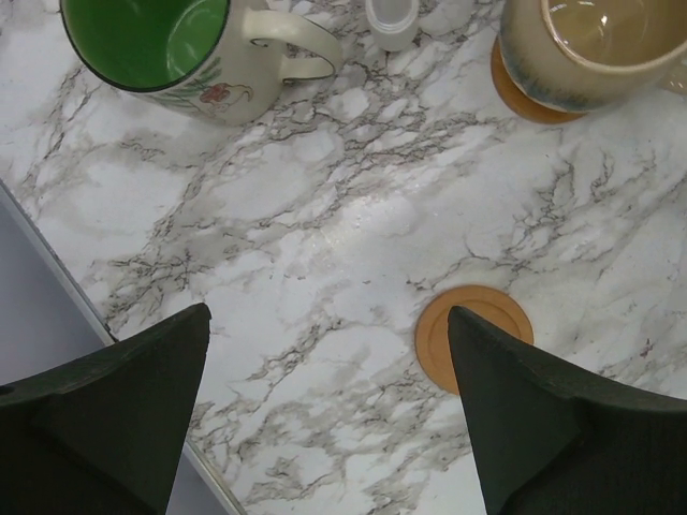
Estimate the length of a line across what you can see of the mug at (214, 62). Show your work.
Physical span ≈ 14.9 cm
Edge pixels: (84, 62), (341, 62)
Apparent span = 341 - 84 = 257 px
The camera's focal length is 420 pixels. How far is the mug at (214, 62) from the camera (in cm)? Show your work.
Depth = focal length × physical span / apparent span = 420 × 14.9 / 257 = 24.4 cm
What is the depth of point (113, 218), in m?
0.365
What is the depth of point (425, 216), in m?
0.326
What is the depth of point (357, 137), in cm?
32.6
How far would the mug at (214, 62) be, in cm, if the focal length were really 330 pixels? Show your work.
Depth = focal length × physical span / apparent span = 330 × 14.9 / 257 = 19.1 cm
